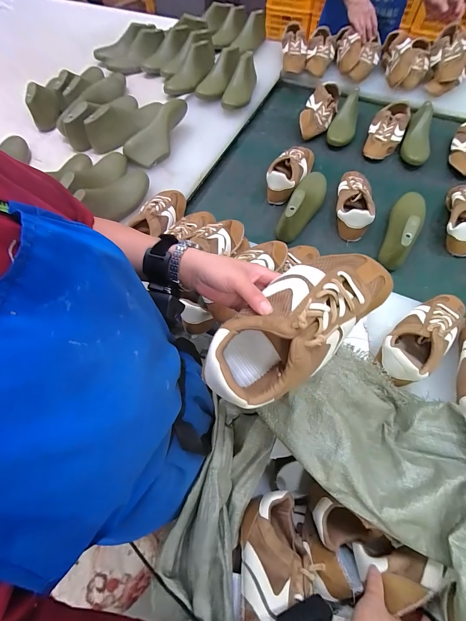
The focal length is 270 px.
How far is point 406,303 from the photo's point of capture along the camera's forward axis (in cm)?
61.1

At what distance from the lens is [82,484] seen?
0.555ft

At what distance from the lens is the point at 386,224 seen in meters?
0.765

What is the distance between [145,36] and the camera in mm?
1002

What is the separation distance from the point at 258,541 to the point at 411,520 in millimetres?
214

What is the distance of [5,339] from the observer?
15.3cm

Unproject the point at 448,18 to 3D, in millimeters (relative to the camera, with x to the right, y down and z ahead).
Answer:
(780, -1056, 986)

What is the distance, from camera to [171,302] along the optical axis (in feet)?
1.119

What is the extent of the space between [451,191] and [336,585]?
3.204 feet

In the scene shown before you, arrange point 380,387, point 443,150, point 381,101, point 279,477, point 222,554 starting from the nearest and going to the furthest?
point 222,554 < point 380,387 < point 279,477 < point 443,150 < point 381,101

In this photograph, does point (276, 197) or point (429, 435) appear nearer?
point (429, 435)

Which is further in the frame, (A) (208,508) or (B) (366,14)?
(B) (366,14)

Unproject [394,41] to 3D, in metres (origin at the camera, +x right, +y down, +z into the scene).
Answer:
(0.579, -0.963, 0.976)

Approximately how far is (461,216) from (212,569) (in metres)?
0.937

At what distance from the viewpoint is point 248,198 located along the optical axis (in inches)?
31.90

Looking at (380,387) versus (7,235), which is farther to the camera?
(380,387)

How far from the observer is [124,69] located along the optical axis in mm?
1001

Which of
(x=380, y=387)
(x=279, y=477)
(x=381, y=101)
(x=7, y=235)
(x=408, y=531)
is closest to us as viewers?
(x=7, y=235)

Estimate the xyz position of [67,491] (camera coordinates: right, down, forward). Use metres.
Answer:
(-0.097, 0.106, 0.159)

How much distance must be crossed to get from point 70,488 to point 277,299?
231 millimetres

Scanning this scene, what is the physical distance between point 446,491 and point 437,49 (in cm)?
140.3

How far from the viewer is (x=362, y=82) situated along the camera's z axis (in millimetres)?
1017

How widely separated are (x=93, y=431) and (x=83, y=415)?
0.041 feet
